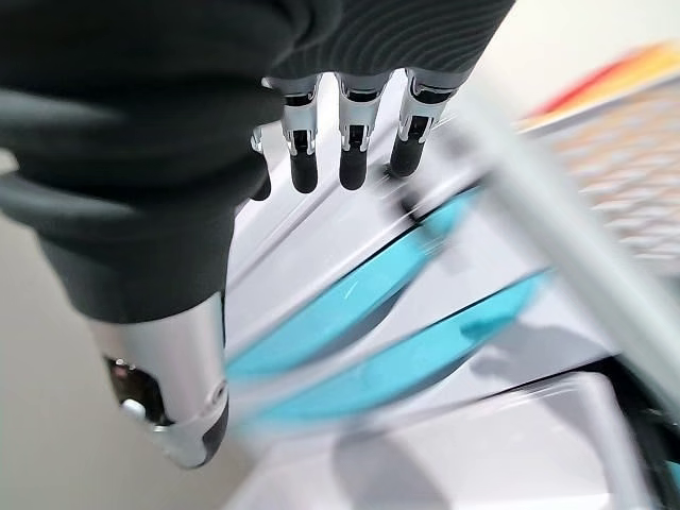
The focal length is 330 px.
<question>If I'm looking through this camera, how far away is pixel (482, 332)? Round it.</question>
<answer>26 cm.</answer>
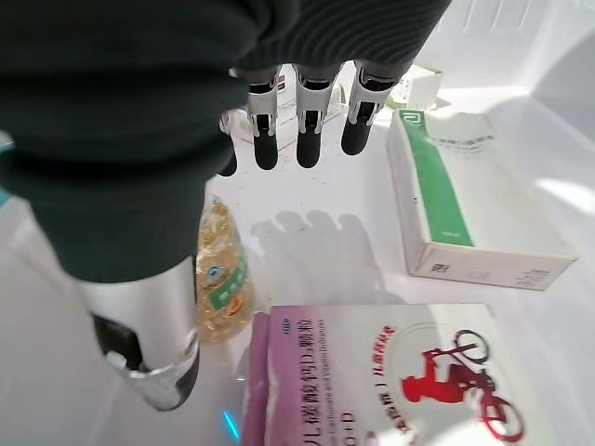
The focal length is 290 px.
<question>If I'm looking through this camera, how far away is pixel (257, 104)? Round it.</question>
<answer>13 cm.</answer>
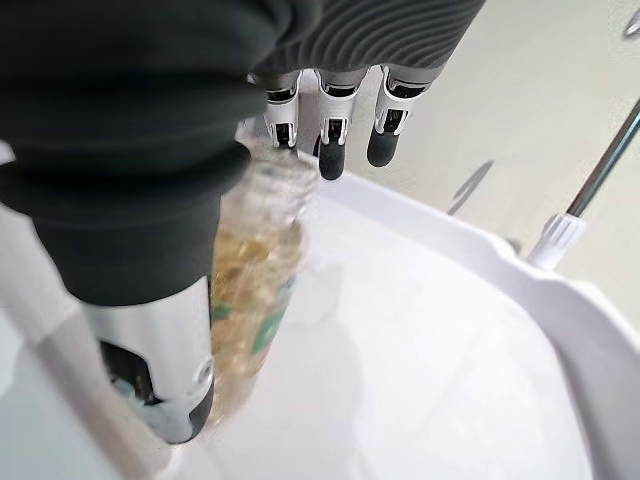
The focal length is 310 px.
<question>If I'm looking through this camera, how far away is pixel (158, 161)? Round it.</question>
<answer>5 cm.</answer>
